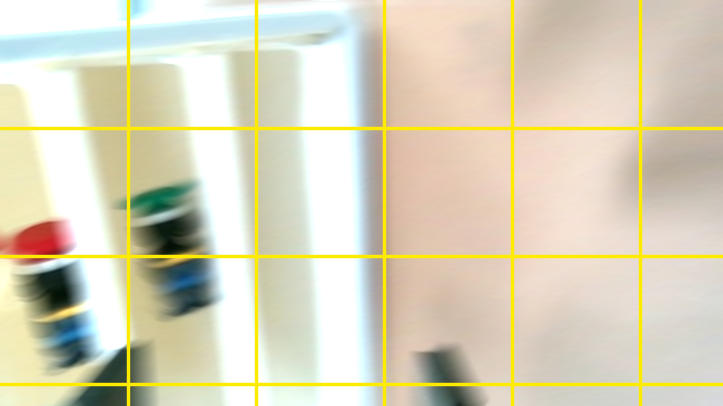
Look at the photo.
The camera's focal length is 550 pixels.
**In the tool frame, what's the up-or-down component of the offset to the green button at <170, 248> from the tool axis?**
up by 0.4 centimeters

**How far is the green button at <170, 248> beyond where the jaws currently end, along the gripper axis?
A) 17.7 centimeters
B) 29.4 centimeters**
A) 17.7 centimeters

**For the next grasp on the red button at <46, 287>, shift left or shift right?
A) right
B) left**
B) left

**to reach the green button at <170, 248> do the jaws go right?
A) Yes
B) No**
B) No

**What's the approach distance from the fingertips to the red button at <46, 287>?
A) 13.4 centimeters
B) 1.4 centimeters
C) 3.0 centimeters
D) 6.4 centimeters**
A) 13.4 centimeters

